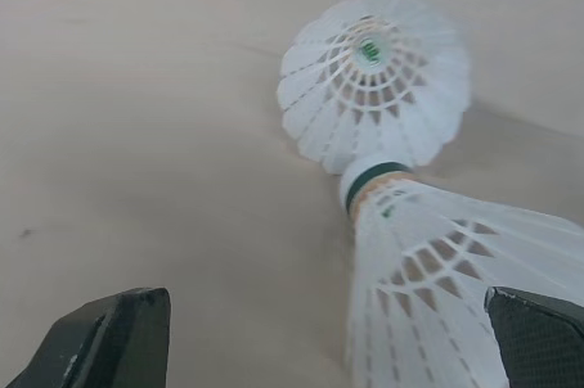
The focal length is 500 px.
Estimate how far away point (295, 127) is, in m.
0.197
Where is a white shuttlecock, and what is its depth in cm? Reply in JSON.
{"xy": [376, 72], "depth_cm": 18.8}
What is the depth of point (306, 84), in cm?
19.2
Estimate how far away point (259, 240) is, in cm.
16.9
